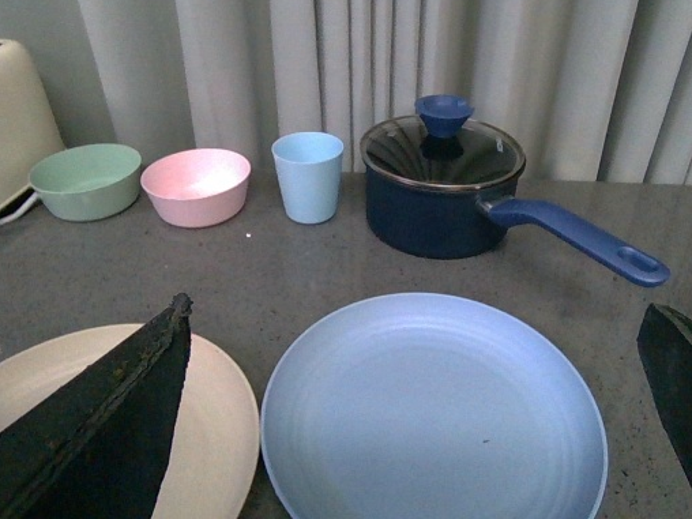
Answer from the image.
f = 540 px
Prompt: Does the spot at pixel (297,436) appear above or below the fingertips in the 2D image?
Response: Below

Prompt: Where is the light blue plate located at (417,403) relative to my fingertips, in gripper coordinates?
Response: 2.9 centimeters right / 25.2 centimeters down / 18.6 centimeters forward

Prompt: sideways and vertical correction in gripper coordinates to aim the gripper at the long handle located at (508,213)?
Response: 11.6 centimeters right / 17.8 centimeters down

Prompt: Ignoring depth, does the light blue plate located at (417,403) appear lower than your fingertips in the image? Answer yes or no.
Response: Yes

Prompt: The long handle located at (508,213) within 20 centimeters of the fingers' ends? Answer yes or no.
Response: No

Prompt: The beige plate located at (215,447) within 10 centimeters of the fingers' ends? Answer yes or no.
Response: No

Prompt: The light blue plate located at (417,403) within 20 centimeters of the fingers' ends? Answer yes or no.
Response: No

